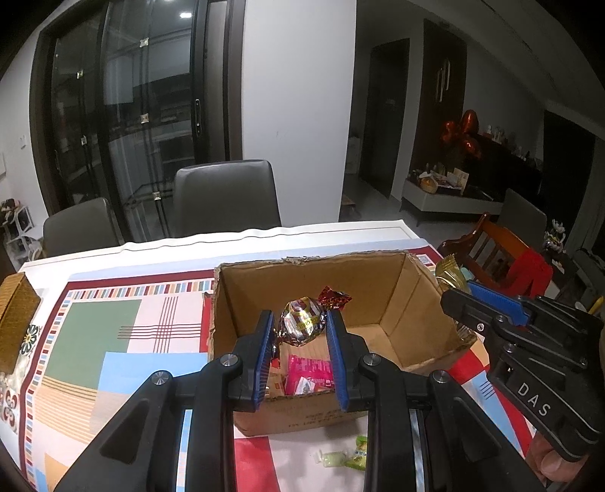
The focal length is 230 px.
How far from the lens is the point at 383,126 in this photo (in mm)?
2519

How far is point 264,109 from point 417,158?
181.2 centimetres

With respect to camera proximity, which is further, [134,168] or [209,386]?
[134,168]

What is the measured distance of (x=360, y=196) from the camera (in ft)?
8.807

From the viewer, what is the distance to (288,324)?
110mm

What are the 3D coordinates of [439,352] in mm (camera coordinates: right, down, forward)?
(157, 107, 212)

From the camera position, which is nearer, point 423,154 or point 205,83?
point 205,83

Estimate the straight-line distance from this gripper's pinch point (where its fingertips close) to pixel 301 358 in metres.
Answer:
0.171

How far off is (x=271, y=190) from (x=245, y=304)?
1.956 ft

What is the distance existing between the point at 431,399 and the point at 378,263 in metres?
0.221

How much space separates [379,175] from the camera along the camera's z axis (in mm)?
2852

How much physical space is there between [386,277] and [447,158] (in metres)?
2.608

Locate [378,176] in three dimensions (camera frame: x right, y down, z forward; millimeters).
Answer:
(1061, -1079, 2876)

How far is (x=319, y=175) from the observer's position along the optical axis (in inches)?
50.47

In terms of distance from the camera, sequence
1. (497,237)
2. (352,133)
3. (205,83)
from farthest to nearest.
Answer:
1. (352,133)
2. (205,83)
3. (497,237)

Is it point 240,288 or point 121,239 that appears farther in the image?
point 121,239

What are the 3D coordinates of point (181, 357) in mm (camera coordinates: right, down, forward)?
(-173, 147, 288)

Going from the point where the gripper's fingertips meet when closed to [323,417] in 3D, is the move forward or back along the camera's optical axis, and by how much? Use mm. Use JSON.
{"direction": "forward", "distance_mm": 48}

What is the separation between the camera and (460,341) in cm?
17.9

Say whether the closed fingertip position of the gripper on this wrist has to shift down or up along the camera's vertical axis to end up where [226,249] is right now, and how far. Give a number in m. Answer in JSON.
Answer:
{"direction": "up", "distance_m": 0.051}

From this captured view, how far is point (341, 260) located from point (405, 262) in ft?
0.290

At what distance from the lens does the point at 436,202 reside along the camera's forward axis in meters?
1.958

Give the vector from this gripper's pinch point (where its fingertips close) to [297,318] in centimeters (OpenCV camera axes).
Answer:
(-0.1, -0.5, -2.0)

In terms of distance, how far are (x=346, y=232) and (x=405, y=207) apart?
2105mm

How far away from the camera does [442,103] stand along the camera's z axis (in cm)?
165.0

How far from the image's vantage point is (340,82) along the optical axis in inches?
37.83

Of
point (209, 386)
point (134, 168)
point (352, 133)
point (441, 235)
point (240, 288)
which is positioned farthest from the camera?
point (352, 133)
